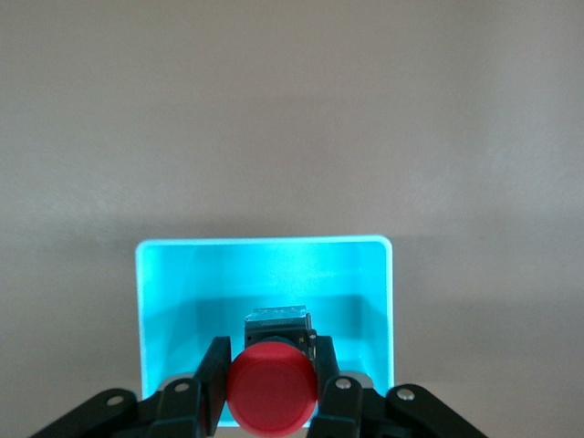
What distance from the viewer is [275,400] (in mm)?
135

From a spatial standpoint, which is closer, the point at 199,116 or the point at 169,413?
the point at 169,413

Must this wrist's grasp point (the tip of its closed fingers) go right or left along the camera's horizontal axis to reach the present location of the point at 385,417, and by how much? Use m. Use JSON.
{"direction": "right", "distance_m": 0.038}

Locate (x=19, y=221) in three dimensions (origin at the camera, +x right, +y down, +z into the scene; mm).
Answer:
(-224, -1, 285)

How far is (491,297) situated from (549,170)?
0.10 meters

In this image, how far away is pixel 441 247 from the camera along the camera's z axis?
0.879ft

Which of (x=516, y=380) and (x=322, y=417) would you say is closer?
(x=322, y=417)

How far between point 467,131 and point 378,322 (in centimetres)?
15.7

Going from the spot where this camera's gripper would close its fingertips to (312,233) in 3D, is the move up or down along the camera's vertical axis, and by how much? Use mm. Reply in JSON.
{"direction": "up", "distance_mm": 54}

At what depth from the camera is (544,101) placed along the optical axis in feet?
0.86

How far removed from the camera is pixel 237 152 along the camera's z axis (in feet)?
0.90

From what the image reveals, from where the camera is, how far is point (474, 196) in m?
0.27

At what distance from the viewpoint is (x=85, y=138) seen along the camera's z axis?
281 millimetres

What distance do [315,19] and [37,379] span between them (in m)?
0.36

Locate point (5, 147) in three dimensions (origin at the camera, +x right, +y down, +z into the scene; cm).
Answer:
(-23.5, -6.1, 28.5)

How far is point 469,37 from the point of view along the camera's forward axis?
0.26 meters

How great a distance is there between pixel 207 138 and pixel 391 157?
0.14 metres

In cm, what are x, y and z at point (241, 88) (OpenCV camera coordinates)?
(-4.1, -10.4, 27.3)

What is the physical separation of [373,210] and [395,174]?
0.104ft

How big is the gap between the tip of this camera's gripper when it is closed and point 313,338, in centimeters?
2.1

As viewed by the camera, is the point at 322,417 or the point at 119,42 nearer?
the point at 322,417

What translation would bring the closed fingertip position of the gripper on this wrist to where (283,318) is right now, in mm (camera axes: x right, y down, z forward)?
(5, -15, 11)

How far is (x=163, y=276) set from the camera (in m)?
0.22

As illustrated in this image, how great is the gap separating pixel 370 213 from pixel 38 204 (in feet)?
0.87

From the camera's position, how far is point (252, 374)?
135mm
